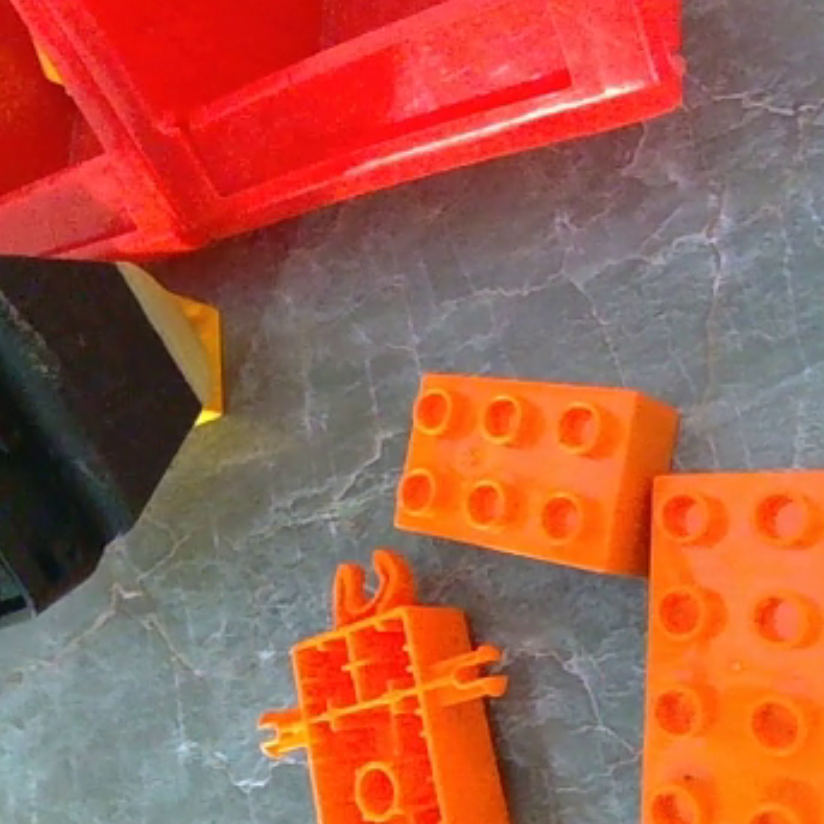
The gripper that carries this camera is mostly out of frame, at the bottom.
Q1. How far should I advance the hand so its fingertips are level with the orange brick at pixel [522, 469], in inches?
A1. The remaining forward travel before the fingers are even with the orange brick at pixel [522, 469] is 3.3 in.

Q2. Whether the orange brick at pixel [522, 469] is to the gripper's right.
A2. yes

